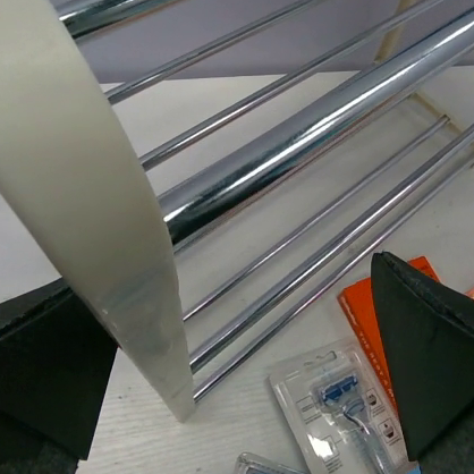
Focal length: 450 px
> If I nudge the orange pack near column 355, row 298 horizontally to increase its separation from the gripper, does it move right or left?
right
> Which gripper side, left or right, should face away from the small blister pack near column 337, row 409 for a sideways push, as the camera sees it?
left
> When the gripper slides sideways to push the orange pack near column 355, row 298, which side of the gripper leads, right or left, from the camera's view?
right
